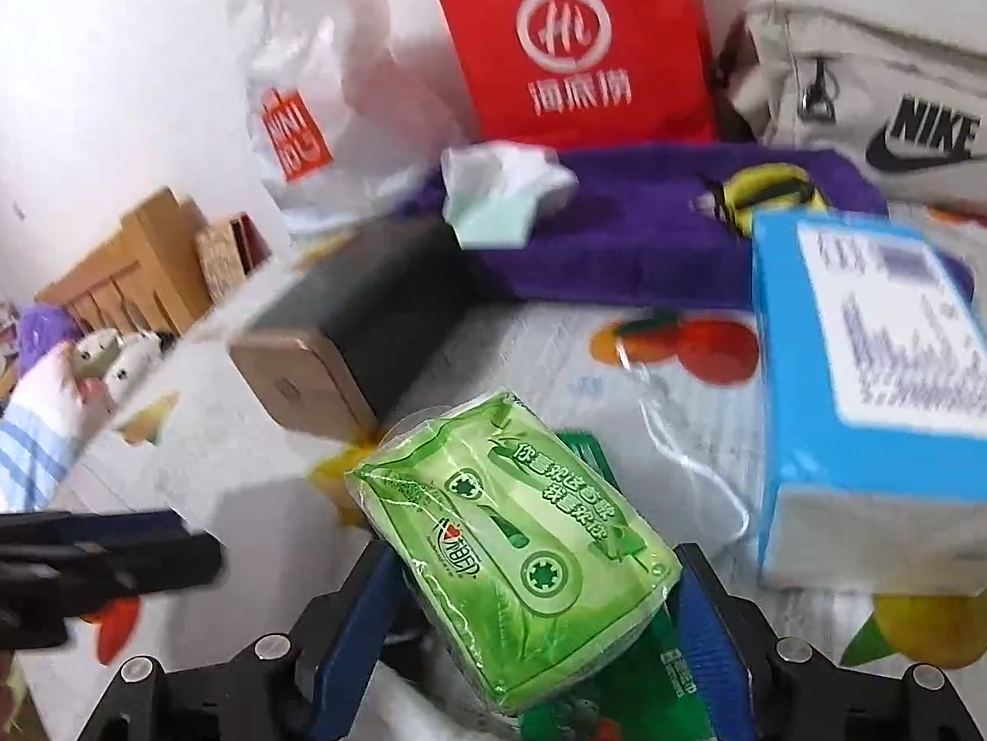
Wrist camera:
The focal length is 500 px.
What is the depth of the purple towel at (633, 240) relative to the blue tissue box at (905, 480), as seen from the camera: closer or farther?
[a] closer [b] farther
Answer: [b] farther
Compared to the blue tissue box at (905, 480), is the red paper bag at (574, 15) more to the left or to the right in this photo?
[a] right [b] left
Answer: [b] left
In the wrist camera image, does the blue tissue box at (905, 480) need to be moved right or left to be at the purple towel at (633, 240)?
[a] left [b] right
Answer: [a] left
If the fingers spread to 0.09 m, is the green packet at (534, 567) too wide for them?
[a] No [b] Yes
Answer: [a] No
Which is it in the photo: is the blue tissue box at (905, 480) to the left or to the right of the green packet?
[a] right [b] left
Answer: [a] right
